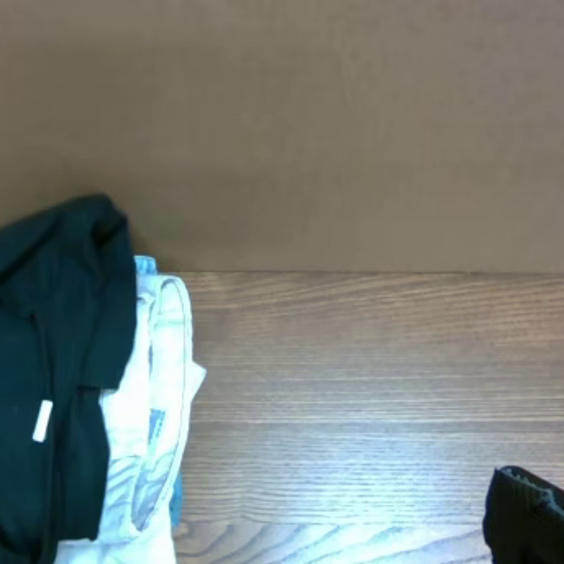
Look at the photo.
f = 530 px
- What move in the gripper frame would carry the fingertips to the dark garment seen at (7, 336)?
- 170mm to the left, 128mm down and 269mm forward
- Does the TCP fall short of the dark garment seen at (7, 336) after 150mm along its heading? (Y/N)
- Y
